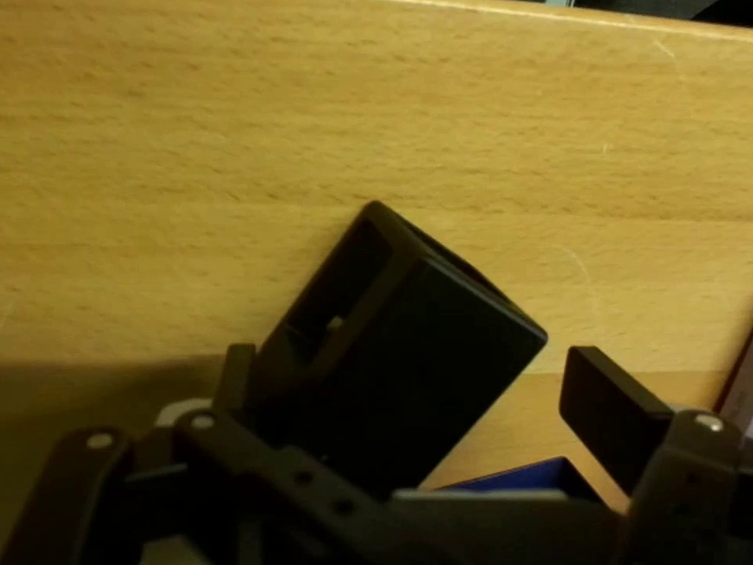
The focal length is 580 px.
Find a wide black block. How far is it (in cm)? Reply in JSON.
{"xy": [399, 346], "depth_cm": 14.3}
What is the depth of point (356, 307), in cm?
14.7
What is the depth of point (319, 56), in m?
0.148
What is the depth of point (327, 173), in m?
0.161
